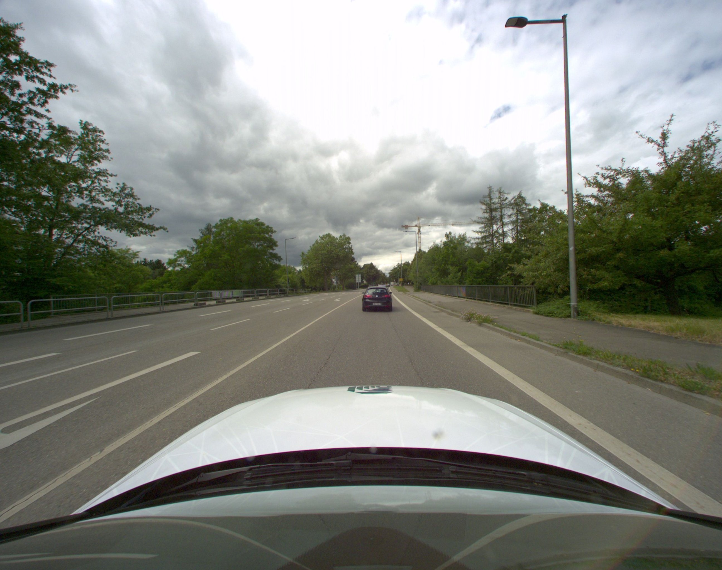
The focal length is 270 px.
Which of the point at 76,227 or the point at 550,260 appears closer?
the point at 550,260

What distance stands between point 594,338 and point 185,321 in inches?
564

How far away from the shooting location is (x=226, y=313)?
15.0m

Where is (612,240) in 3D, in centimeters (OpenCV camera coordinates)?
(888, -153, 972)

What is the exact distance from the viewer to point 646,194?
901 cm

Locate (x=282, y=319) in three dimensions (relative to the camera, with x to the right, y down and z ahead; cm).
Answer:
(-379, 160, 1229)

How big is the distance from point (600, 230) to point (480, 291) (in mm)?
7884

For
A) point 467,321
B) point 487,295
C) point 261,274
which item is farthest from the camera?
point 261,274

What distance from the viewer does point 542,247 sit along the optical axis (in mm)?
14038

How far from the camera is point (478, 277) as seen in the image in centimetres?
3390

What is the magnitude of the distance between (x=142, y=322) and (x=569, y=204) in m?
17.3

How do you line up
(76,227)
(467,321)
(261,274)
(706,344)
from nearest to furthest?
1. (706,344)
2. (467,321)
3. (76,227)
4. (261,274)

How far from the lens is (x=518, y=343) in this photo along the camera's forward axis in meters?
6.73

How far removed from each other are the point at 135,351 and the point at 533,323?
36.7ft

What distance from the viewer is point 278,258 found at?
43.5 metres

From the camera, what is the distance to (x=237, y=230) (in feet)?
118

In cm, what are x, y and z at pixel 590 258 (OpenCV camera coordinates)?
(928, -100, 1115)

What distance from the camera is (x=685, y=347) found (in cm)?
541

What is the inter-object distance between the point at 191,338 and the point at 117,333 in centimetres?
337

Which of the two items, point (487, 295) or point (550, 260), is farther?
point (487, 295)

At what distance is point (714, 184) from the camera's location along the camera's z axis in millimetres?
8226

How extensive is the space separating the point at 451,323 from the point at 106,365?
9677mm

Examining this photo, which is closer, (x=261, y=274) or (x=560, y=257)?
(x=560, y=257)
